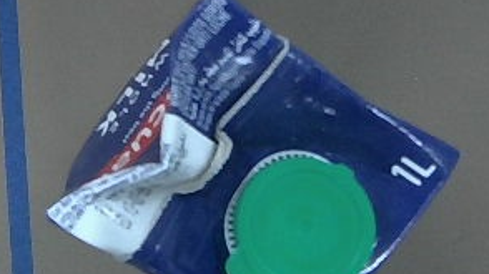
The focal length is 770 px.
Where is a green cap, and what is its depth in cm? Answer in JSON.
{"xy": [305, 226], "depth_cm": 17.0}
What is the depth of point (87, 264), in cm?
36.6
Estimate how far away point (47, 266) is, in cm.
36.6
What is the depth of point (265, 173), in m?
0.173
